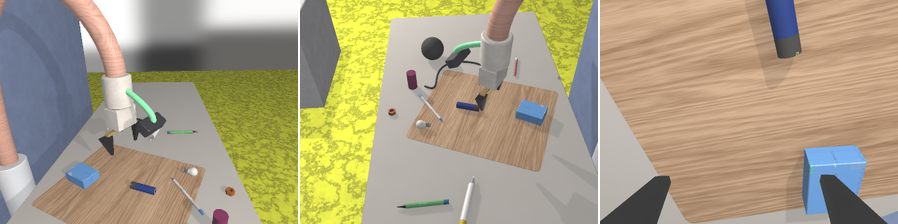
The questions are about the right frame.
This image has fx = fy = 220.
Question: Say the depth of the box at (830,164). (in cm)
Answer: 19.4 cm

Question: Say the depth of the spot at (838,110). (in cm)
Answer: 19.5 cm

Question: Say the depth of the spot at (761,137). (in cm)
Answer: 21.2 cm

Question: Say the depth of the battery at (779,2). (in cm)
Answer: 13.8 cm

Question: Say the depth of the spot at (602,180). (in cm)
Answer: 24.7 cm

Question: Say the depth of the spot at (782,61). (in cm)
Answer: 17.5 cm

